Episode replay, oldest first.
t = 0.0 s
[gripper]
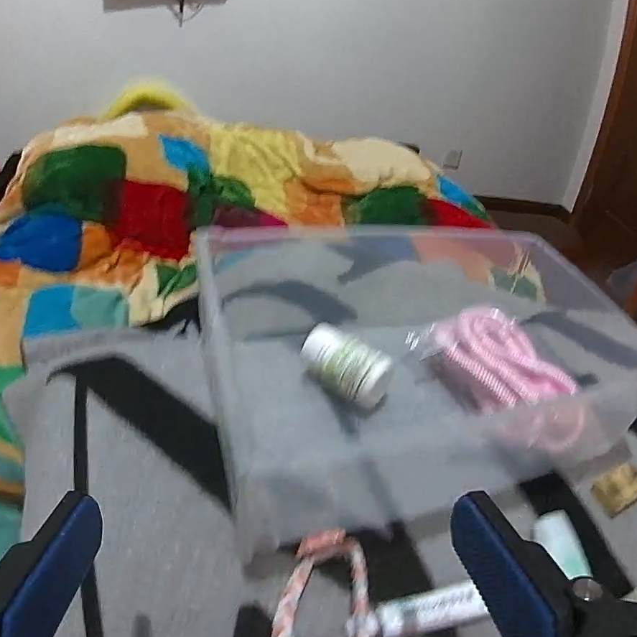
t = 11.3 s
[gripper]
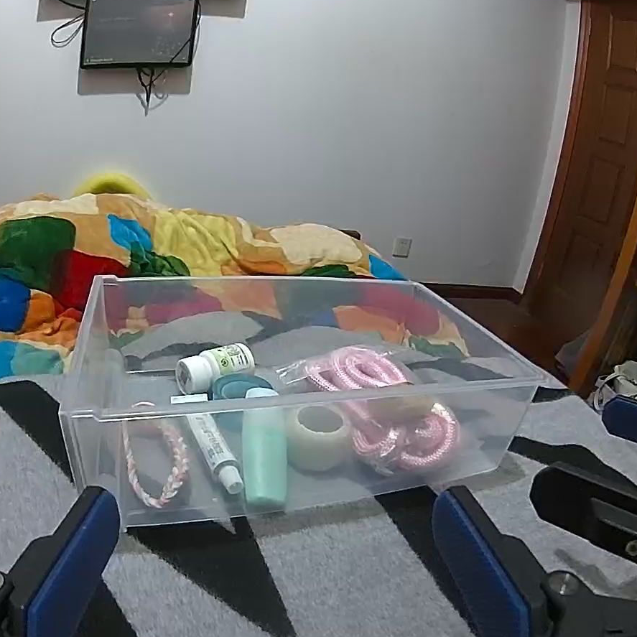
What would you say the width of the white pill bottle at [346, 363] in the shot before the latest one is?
3.5 cm.
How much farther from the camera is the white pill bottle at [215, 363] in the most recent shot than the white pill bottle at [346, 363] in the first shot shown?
4.8 cm.
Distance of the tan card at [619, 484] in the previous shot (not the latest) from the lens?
19.8 cm.
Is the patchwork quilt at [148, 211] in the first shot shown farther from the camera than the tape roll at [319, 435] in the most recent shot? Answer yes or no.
Yes.
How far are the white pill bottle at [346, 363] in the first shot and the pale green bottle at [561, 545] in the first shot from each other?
15.3 cm.
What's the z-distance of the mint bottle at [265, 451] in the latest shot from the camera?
19.2 cm.
